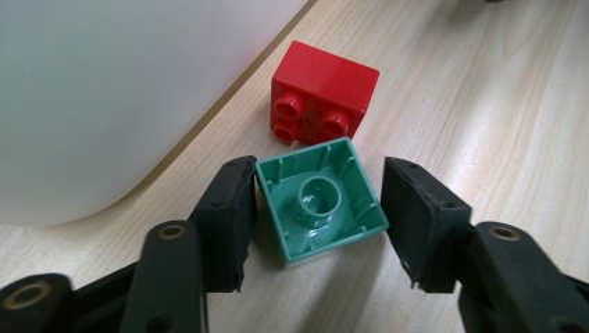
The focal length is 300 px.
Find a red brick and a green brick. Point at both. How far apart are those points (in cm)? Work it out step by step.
Red brick: pixel (327, 90), depth ~ 9.5 cm
Green brick: pixel (320, 201), depth ~ 9.5 cm
Gap in the image plane ~ 3.5 cm
Depth gap = 9.5 - 9.5 = 0.0 cm
Total distance = sqrt(gap in the image plane**2 + depth gap**2) = sqrt(3.5**2 + 0.0**2) = 3.5 cm
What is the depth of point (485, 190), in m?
0.12
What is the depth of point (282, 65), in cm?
9.7
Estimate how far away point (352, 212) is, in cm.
9.6
